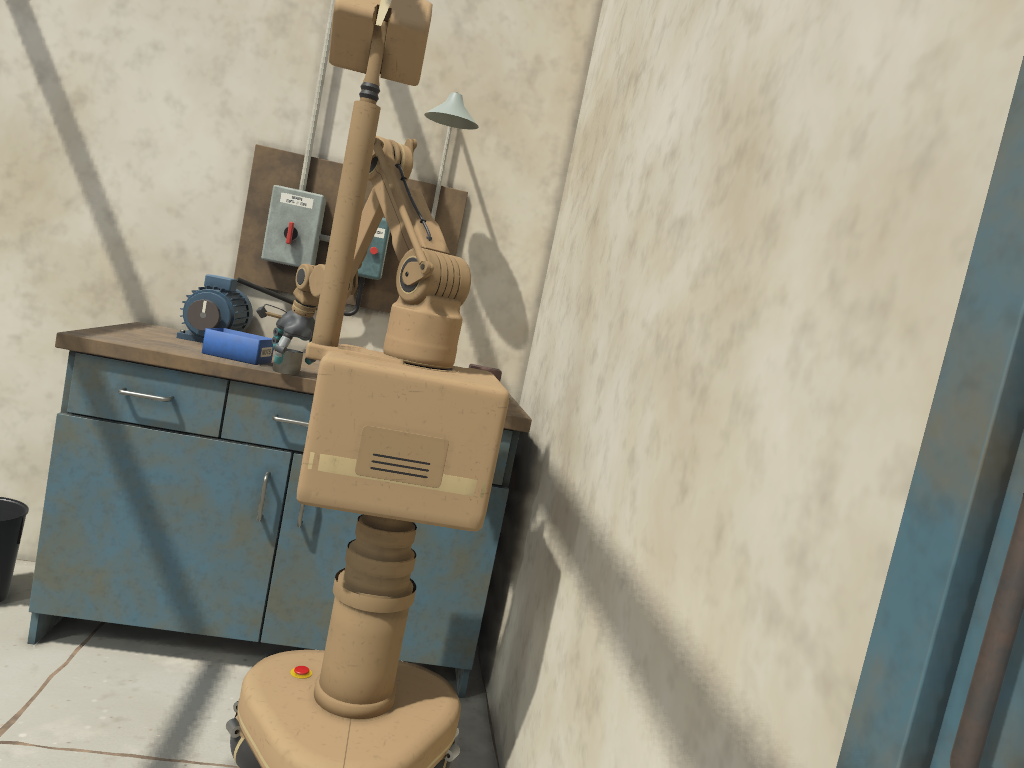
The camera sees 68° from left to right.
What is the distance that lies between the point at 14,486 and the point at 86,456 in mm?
748

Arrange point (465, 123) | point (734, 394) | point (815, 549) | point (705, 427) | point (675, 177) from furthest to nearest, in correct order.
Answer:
point (465, 123), point (675, 177), point (705, 427), point (734, 394), point (815, 549)

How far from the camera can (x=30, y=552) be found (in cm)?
253.7

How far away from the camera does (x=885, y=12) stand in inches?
31.93

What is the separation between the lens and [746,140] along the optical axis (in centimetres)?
111.8

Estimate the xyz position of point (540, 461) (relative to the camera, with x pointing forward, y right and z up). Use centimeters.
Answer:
(214.2, 8.1, -21.9)

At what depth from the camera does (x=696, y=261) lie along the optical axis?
1.227m

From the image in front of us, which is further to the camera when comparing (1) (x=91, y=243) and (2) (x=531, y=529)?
(1) (x=91, y=243)

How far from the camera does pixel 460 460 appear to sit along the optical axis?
1439 mm

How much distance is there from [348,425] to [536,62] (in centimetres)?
166.4

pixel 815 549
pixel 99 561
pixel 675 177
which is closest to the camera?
pixel 815 549

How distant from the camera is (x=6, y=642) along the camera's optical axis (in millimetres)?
2042

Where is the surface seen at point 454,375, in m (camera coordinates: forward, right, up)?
(1.525, -0.116, 0.017)

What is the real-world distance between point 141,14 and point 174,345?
1.100 meters

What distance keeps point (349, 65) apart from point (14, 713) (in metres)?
1.649

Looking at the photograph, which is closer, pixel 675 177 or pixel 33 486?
pixel 675 177

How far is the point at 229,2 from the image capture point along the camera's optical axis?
2398mm

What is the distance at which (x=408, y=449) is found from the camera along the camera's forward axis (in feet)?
4.664

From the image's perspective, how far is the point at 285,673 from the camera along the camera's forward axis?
5.526ft

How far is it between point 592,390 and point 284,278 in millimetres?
1274

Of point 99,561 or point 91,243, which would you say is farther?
point 91,243

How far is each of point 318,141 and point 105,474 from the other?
4.012 feet

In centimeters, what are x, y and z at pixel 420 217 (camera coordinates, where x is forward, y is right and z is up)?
(160.3, -19.4, 35.2)
